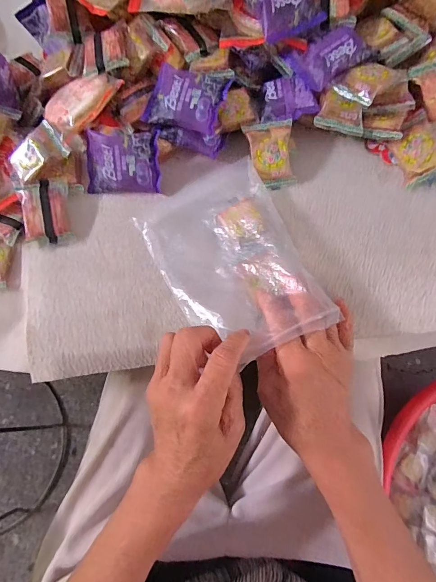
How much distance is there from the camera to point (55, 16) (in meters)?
0.39

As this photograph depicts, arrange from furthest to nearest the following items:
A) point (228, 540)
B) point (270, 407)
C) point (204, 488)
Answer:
point (228, 540)
point (270, 407)
point (204, 488)

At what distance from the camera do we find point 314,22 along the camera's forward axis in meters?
0.36

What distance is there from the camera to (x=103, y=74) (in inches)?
14.94

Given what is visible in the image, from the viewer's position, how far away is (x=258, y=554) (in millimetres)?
334

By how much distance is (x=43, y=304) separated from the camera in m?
0.36

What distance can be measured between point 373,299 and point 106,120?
0.34m

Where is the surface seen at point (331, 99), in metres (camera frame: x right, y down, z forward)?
(0.115, -0.194, 0.366)

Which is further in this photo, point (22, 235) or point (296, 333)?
point (22, 235)

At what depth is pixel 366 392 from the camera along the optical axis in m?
0.39

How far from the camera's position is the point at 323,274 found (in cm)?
35.7

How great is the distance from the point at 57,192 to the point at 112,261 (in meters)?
0.09

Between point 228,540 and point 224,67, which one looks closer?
point 228,540

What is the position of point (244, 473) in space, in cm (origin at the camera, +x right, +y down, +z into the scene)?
(3.2, 21.5, 42.6)

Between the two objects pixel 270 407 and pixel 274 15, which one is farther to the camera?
pixel 274 15

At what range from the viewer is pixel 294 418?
28.1 centimetres

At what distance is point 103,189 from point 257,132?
17.5 cm

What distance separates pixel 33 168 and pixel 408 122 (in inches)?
15.67

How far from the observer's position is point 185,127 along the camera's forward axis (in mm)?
374

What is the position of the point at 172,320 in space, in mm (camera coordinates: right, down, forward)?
(-44, 28, 347)

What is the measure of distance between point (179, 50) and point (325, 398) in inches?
14.77

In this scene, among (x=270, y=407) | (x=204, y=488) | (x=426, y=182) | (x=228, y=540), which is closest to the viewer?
(x=204, y=488)

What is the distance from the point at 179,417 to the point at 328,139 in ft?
1.10
